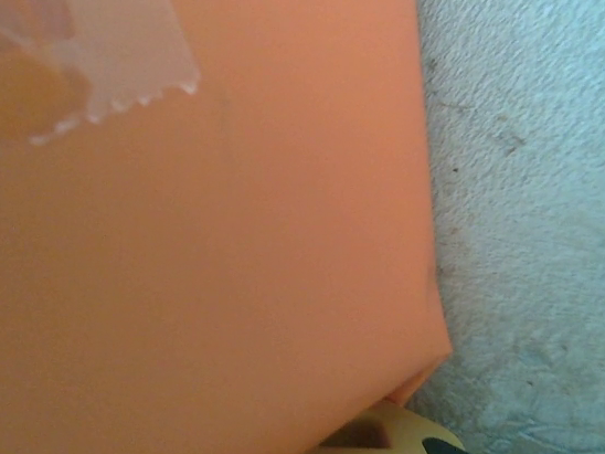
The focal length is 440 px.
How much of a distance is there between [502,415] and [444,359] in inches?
0.45

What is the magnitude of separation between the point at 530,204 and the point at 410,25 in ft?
0.100

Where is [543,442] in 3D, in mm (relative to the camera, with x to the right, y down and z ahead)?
(35, 31, 63)

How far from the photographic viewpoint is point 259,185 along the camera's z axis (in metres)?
0.052

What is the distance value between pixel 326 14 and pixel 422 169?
0.085 ft

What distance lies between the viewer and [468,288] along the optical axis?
6.7 centimetres

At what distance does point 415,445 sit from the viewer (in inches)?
2.45

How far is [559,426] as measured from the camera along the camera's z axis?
62 mm

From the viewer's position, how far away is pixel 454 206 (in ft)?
0.220

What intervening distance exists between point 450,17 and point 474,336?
48 mm

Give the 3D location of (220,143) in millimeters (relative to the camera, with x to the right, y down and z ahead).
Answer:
(-9, -10, 49)

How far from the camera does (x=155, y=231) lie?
0.148 feet

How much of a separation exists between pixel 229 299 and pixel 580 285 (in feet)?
0.150

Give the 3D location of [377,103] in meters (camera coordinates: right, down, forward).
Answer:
(0.010, -0.017, 0.062)

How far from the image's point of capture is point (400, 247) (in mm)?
64

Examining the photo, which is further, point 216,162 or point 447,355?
point 447,355

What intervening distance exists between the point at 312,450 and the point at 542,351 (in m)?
0.035

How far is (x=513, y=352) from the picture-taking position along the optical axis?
64 mm

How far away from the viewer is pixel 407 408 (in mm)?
77
